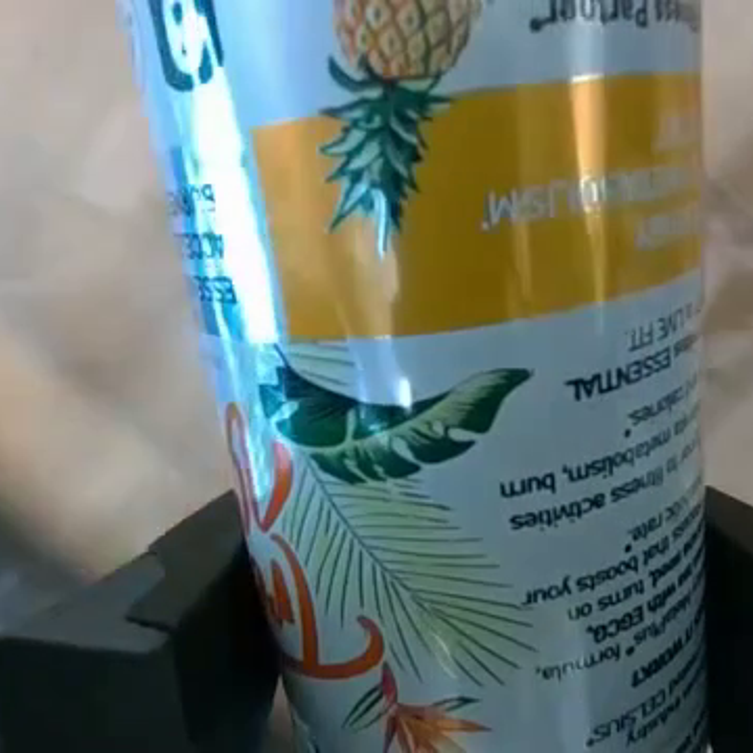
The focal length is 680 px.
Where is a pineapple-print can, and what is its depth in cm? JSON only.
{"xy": [459, 354], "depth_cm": 6.1}
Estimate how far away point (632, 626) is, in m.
0.07
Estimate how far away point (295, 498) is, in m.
0.07
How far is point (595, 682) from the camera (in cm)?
7.0
